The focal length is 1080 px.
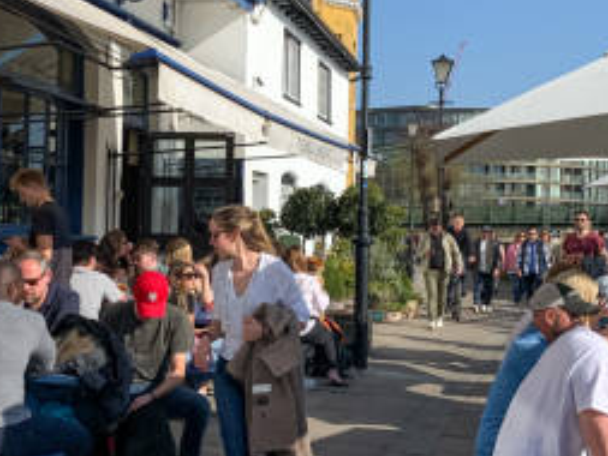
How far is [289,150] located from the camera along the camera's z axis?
40.6 ft

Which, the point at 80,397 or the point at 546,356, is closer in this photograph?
the point at 546,356

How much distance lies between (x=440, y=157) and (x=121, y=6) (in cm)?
717

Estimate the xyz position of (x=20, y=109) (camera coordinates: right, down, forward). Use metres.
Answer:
(-3.13, -1.31, 11.69)

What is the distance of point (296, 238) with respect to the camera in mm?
20317

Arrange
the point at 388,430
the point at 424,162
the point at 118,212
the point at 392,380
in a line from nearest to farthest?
the point at 388,430 < the point at 392,380 < the point at 118,212 < the point at 424,162

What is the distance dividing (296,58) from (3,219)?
41.9ft

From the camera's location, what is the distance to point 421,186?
199 ft

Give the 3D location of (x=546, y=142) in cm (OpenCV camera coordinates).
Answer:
(190, -67, 867)

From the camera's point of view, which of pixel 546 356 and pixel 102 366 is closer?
pixel 546 356

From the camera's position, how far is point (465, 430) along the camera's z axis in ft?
28.3

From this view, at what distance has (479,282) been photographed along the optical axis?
24155mm

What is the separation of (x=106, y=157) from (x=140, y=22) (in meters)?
1.95

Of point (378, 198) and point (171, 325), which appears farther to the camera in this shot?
point (378, 198)

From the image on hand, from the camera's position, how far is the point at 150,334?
6107 millimetres

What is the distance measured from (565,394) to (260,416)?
174 cm

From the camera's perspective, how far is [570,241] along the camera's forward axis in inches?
596

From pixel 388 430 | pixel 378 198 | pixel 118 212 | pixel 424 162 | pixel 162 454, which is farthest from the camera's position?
pixel 424 162

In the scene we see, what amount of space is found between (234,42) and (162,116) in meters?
6.76

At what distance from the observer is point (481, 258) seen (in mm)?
23577

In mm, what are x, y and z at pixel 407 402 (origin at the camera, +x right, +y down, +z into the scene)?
(928, 1584, 9871)

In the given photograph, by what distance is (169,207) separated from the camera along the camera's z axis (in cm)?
1478

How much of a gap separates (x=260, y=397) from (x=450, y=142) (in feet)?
10.1
